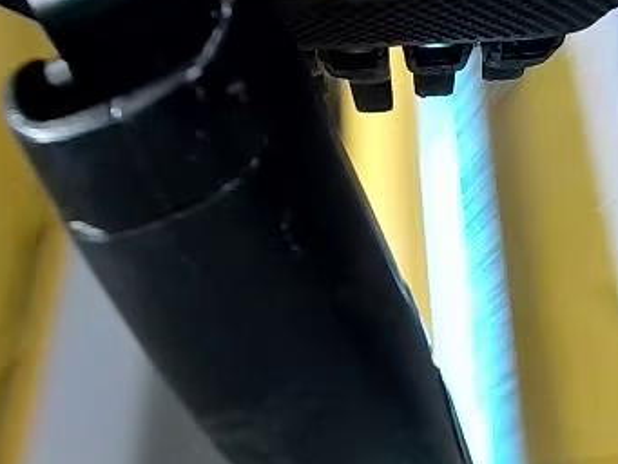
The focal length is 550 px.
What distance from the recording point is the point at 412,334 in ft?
0.263

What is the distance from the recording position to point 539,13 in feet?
0.210

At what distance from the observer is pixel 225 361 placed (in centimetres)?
7.0

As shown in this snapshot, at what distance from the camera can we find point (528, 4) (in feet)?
0.203

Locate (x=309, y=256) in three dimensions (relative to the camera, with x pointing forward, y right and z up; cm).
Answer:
(6.6, 0.0, -0.3)

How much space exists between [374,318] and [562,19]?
4.5 centimetres

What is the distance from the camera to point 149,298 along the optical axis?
6.5 cm

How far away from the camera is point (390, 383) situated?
77 millimetres

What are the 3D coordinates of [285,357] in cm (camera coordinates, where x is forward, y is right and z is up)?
(7.1, -0.3, -1.6)

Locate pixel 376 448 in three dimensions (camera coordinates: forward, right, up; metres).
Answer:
(0.080, 0.010, -0.032)

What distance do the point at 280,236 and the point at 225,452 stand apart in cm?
3.4

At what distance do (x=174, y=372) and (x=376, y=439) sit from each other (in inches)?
1.20

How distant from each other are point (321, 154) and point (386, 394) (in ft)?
0.118

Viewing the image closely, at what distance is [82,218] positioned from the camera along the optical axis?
61mm

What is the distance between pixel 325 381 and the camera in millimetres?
73

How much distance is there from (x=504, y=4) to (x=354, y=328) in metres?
0.044

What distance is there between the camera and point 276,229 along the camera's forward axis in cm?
6.3
